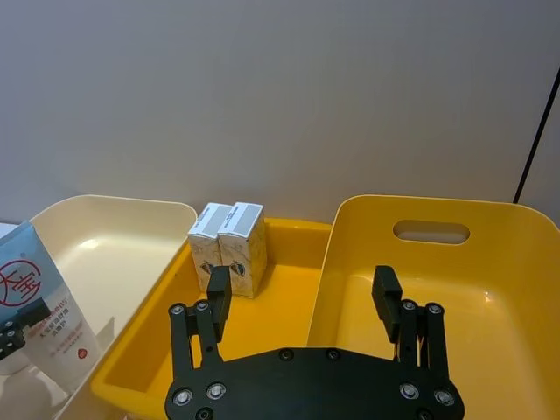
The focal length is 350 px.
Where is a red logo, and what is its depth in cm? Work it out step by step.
Pixel: (20, 284)
Edge pixels: (20, 260), (20, 305)
Span in pixels = 305 − 260 = 45 px
Real span ≈ 3.7 cm
Depth = focal length × real span ÷ span in pixels = 350 × 3.7 ÷ 45 = 28.8 cm
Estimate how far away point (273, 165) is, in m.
0.401
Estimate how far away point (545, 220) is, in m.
0.324
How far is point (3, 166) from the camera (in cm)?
53.9
